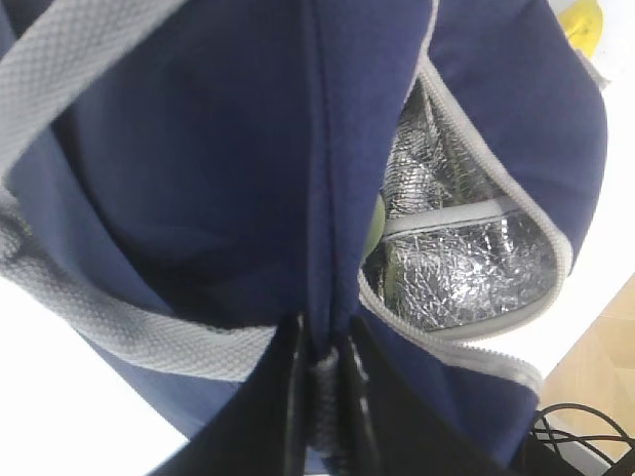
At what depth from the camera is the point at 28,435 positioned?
0.253 meters

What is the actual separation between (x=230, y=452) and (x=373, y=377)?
0.030 metres

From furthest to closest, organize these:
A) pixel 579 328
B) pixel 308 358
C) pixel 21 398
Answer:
pixel 579 328
pixel 21 398
pixel 308 358

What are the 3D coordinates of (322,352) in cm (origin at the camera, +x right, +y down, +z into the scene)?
(0.1, 2.3, 10.4)

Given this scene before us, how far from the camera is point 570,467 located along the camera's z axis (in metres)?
0.666

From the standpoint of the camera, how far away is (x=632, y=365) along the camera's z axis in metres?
1.480

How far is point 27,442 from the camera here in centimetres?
25.3

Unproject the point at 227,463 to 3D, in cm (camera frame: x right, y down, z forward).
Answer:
(-1.1, 2.8, 6.5)

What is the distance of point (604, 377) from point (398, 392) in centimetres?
161.5

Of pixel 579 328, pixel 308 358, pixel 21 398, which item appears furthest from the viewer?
pixel 579 328

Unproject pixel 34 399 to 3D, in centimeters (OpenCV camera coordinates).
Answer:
(-14.0, 8.0, 25.5)

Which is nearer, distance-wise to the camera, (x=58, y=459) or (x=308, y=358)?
(x=308, y=358)

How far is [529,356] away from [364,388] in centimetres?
32.5

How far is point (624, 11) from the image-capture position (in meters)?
0.422

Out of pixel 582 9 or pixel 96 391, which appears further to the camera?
pixel 582 9

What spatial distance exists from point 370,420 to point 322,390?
2.8 centimetres

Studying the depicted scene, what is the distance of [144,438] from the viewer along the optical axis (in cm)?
27.2

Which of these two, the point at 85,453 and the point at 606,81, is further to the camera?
the point at 606,81

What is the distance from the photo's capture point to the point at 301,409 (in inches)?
3.12

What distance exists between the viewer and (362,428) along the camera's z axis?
0.076m

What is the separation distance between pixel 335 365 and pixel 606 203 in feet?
1.259

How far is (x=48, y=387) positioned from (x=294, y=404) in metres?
0.225

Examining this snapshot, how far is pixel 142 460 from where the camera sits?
0.891 feet
